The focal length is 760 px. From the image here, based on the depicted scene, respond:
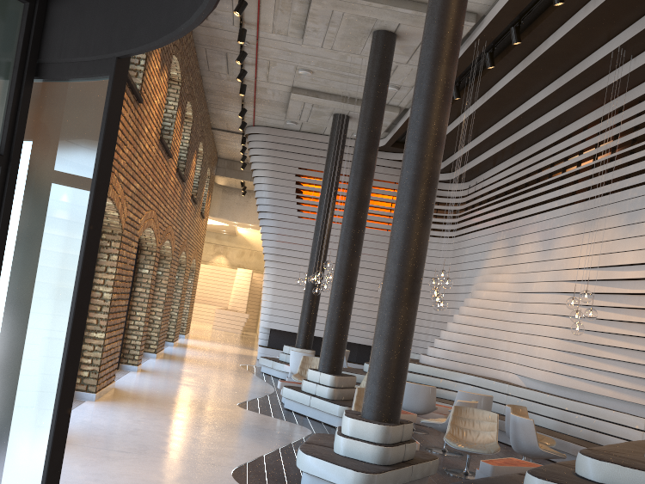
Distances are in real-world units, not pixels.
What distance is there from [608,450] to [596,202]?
19.5 ft

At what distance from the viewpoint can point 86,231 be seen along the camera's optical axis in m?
2.71

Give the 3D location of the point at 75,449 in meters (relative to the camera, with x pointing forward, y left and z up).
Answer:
(6.91, 2.30, -1.93)

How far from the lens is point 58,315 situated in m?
2.80

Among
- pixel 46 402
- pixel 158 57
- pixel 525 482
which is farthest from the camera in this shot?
pixel 158 57

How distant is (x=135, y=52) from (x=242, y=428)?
24.3ft

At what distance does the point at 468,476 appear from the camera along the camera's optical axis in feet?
28.5

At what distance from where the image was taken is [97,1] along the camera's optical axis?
289cm

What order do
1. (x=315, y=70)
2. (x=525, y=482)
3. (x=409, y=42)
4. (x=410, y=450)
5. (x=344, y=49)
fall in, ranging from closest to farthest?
(x=525, y=482), (x=410, y=450), (x=409, y=42), (x=344, y=49), (x=315, y=70)

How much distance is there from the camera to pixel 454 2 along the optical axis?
734cm

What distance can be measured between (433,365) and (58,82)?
12398 millimetres

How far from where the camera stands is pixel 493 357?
13.8 metres

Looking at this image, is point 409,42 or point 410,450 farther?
point 409,42

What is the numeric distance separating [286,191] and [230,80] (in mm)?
4412

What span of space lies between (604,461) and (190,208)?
14648mm

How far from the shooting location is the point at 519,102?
44.3ft

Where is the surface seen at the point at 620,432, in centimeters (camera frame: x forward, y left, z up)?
(1046, -415, -266)

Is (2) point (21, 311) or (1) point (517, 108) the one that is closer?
(2) point (21, 311)

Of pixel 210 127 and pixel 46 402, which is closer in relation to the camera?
pixel 46 402

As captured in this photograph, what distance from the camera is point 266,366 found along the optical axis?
55.4 feet

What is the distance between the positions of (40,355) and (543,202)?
11891 mm

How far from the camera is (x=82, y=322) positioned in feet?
8.92

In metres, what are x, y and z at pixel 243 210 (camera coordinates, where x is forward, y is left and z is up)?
(32.70, 3.38, 1.35)
